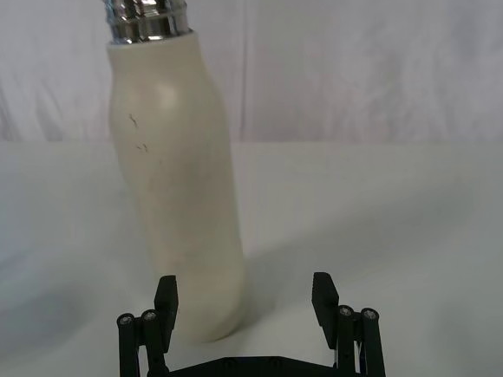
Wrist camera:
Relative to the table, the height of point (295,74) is 9 cm.
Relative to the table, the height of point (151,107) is 18 cm.
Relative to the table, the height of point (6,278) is 0 cm.
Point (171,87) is 18 cm above the table.
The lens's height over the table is 22 cm.
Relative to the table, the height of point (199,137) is 16 cm.
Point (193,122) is 16 cm above the table.
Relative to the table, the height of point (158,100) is 18 cm.
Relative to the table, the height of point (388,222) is 0 cm.
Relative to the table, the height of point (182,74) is 19 cm.
